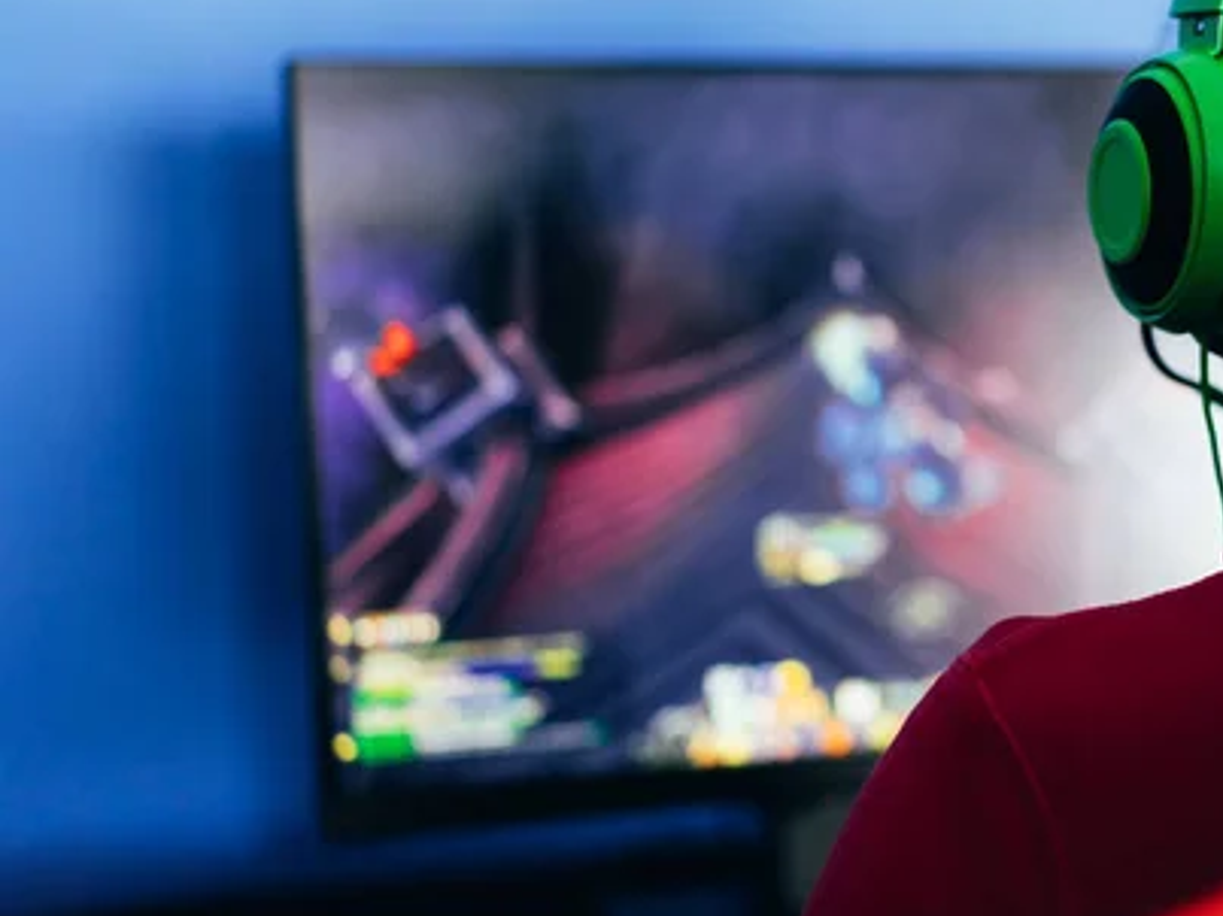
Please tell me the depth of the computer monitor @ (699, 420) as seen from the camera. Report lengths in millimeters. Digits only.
1535

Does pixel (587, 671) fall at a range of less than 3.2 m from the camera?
Yes.

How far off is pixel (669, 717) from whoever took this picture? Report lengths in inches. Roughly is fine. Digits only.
61

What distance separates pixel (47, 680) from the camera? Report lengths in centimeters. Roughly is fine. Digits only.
156

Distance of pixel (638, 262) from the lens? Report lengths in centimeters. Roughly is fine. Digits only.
151

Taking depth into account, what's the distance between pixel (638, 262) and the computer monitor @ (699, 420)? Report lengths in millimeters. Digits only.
91

